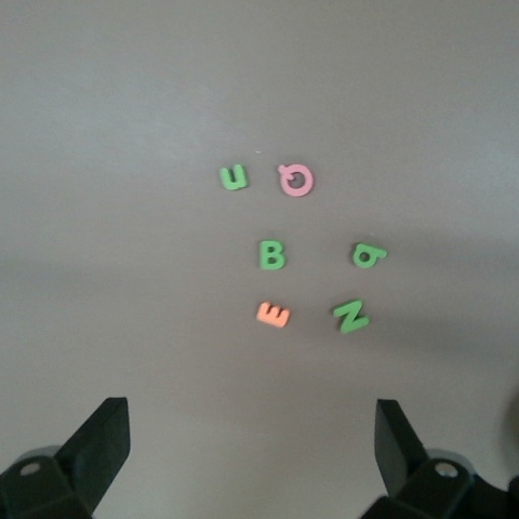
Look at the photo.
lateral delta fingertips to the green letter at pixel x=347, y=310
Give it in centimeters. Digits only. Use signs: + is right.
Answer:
+8.5
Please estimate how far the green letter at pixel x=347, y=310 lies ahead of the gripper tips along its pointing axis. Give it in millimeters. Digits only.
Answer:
292
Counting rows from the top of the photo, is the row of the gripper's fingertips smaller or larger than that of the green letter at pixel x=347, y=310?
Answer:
larger
